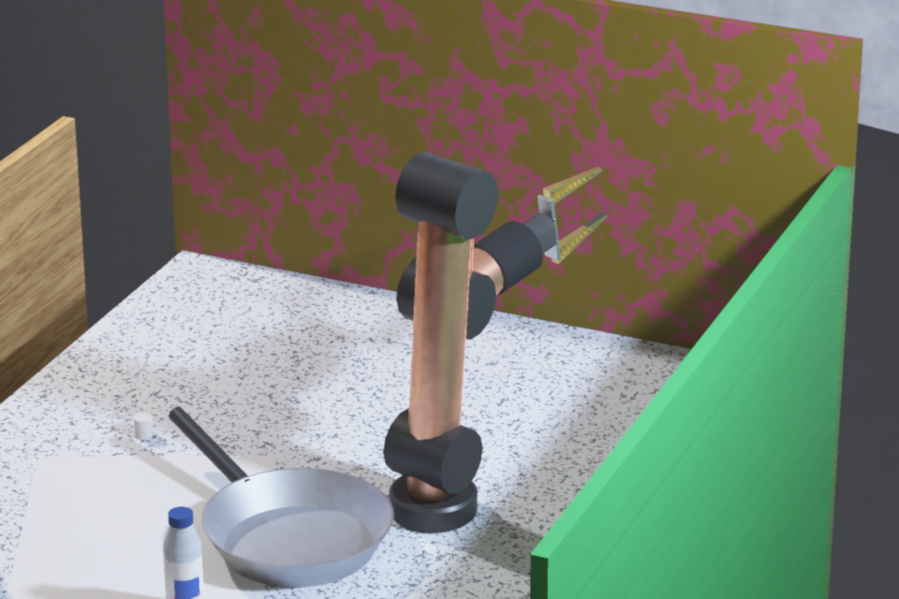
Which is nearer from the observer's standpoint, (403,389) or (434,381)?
(434,381)

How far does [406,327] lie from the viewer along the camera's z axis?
436.8 cm

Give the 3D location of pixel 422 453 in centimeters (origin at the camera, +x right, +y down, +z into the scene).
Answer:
(-3.3, 19.2, 382.2)

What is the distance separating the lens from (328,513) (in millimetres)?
3895

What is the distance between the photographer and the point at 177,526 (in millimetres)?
3624

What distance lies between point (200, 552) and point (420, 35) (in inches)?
37.32

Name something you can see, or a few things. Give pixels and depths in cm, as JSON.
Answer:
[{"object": "pan", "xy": [289, 518], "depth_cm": 388.3}, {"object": "bottle", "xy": [183, 557], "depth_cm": 363.4}]

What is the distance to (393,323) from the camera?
4.38 m

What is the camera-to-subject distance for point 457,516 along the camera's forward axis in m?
3.85

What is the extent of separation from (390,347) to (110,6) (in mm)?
3186

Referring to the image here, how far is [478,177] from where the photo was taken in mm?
3691

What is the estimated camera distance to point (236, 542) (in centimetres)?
383.2

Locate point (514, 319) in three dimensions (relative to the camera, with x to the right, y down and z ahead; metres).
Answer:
(0.093, 0.029, 4.388)

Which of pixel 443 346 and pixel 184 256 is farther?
pixel 184 256

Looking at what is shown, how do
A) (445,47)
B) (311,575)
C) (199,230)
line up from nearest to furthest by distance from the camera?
1. (311,575)
2. (445,47)
3. (199,230)

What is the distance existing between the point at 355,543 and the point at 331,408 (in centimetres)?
36.2

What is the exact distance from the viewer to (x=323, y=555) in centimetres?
380.4

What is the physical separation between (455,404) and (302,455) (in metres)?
0.31
